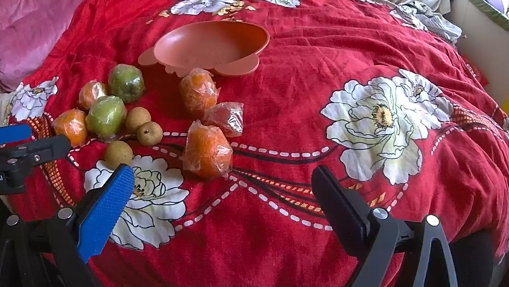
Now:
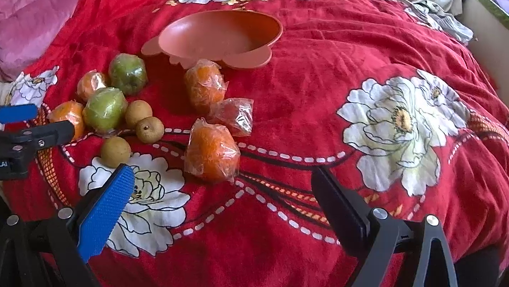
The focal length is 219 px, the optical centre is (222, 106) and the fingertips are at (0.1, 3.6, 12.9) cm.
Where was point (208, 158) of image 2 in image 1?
[204, 155]
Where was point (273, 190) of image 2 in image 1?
[263, 182]
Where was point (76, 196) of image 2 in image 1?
[80, 197]
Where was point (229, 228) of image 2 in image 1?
[226, 219]
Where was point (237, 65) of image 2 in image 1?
[228, 73]
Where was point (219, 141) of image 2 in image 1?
[213, 140]
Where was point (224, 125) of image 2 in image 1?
[217, 127]
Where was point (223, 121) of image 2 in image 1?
[217, 123]
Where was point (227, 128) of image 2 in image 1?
[220, 129]
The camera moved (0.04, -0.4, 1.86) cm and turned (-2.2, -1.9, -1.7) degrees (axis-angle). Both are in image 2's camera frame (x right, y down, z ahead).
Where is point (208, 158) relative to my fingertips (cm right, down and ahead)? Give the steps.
In image 1: (204, 155)
Lens distortion: small
Without the rotation = (204, 155) rotated by (2.2, 1.9, 1.7) degrees = (210, 146)
Disparity in y = 146 − 158 = -12 px
Pixels from centre = 146 − 106 = 40 px
Depth = (focal length × move down − pixels from centre × move ahead) ÷ disparity = (219 × (-0.4) − 40 × 1.86) ÷ (-12) = (-87.6 − 74.4) ÷ (-12) = -162 ÷ (-12) = 13.5 cm
Right of the camera = (x − centre x) × depth ÷ focal length = (208 − 222) × 13.5 ÷ 219 = -0.9 cm
Down from the camera = (y − centre y) × depth ÷ focal length = (158 − 106) × 13.5 ÷ 219 = 3.2 cm
From the fingertips = (right, down, depth) − fingertips = (-0.9, 3.2, 13.5) − (0.1, 3.6, 12.9) = (-1.0, -0.4, 0.6) cm
Would closing now pinch that exact spot? maybe
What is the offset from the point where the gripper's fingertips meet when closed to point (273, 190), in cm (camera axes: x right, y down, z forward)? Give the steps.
In image 1: (263, 182)
Lens distortion: small
Without the rotation = (263, 182) rotated by (2.2, 1.9, 1.7) degrees = (268, 174)
Disparity in y = 174 − 190 = -16 px
Pixels from centre = 174 − 106 = 68 px
Depth = (focal length × move down − pixels from centre × move ahead) ÷ disparity = (219 × (-0.4) − 68 × 1.86) ÷ (-16) = (-87.6 − 126.48) ÷ (-16) = -214.08 ÷ (-16) = 13.4 cm
Right of the camera ≈ 3.3 cm
Down from the camera ≈ 5.5 cm
From the fingertips = (right, down, depth) − fingertips = (3.3, 5.5, 13.4) − (0.1, 3.6, 12.9) = (3.2, 1.9, 0.5) cm
Would closing now pinch that exact spot? no
